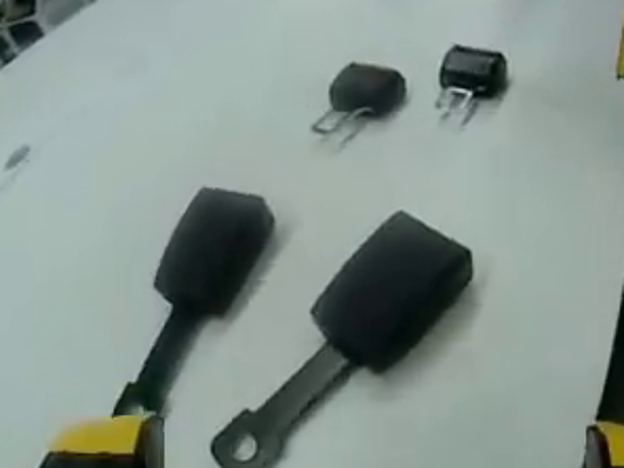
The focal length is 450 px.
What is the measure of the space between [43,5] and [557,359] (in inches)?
86.06

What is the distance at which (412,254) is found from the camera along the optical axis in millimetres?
223

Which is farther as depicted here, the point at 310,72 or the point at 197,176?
the point at 310,72

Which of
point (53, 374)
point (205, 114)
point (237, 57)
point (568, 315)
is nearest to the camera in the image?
point (568, 315)

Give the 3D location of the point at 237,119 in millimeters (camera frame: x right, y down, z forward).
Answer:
(-67, -99, 377)

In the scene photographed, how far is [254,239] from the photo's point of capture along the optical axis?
26.3 cm

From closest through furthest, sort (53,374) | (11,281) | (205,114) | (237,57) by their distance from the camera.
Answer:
(53,374) → (11,281) → (205,114) → (237,57)

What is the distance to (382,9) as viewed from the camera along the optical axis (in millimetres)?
480

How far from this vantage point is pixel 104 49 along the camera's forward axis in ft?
1.943

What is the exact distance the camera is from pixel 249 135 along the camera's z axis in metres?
0.356

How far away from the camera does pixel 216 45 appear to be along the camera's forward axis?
19.59 inches

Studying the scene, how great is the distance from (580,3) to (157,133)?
1.711ft

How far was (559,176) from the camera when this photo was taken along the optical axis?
0.266 meters

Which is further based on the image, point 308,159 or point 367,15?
point 367,15

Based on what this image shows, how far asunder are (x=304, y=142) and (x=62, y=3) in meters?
2.046

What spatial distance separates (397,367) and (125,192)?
256 mm

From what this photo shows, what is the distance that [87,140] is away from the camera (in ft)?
1.371

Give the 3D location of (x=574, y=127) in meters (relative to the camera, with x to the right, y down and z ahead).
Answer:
(0.200, -0.081, 0.293)

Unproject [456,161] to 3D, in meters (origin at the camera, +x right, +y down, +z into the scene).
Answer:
(0.099, -0.050, 0.293)

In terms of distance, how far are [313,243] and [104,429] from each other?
19.1 centimetres

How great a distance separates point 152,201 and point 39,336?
135mm

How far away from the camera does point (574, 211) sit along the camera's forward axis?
24.6cm

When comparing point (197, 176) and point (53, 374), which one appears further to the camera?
point (197, 176)
